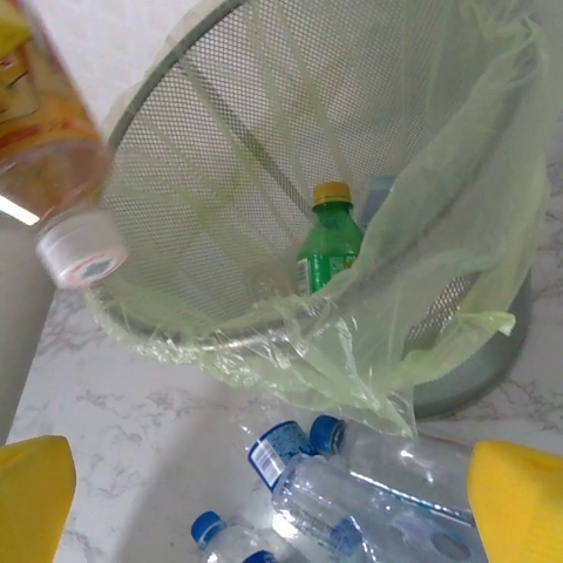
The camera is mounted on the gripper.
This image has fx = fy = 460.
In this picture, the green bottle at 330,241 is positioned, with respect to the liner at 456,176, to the left.
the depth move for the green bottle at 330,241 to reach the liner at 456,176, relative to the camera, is closer
